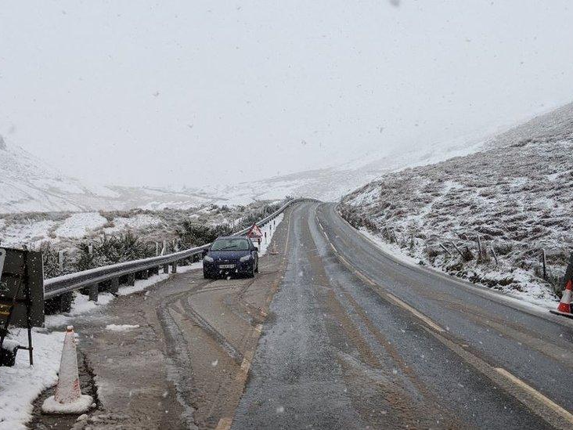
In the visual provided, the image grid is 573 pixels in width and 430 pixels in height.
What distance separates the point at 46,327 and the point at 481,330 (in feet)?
23.6

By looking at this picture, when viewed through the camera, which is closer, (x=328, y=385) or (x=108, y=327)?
(x=328, y=385)

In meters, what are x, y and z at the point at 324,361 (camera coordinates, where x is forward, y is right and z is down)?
(6.14, 0.48, 1.86)

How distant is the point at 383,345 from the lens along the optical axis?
706 cm

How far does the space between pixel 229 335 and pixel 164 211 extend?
4051cm

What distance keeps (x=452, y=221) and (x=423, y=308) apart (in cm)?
1984

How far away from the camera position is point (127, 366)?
576 centimetres

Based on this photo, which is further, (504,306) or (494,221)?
(494,221)

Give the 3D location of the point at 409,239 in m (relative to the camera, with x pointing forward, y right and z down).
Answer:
(28.34, 7.08, 1.41)

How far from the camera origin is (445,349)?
6.92 metres

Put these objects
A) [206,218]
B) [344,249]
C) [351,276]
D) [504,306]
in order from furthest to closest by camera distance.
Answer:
[206,218], [344,249], [351,276], [504,306]

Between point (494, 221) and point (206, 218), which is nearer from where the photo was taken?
point (494, 221)

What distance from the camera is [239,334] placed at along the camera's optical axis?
766 centimetres

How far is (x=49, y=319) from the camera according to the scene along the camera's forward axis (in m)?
8.00

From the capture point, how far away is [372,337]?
7499mm

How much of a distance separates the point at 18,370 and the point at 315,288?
8.86m

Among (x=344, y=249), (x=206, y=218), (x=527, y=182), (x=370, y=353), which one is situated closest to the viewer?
(x=370, y=353)

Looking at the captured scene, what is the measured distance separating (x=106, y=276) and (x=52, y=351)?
16.3 feet

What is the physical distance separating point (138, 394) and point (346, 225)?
39.1 meters

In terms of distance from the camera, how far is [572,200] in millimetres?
26263

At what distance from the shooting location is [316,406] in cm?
457

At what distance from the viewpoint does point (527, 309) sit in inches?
439

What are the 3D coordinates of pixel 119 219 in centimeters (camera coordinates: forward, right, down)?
(3614, -1292, 37)
